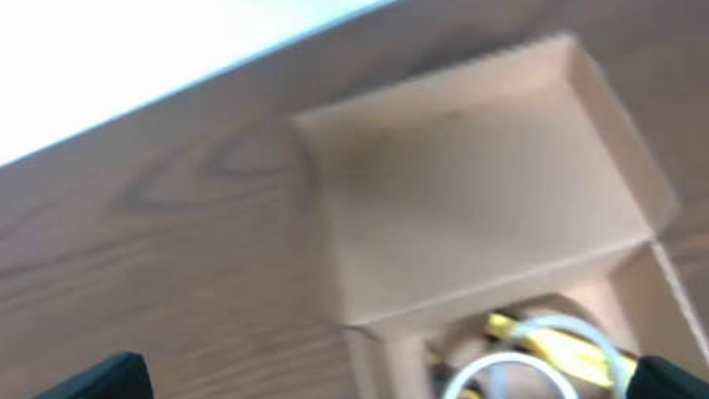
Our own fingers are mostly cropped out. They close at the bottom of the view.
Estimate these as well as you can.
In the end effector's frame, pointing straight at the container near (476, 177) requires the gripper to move down.
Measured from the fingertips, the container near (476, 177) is 25.7 cm away.
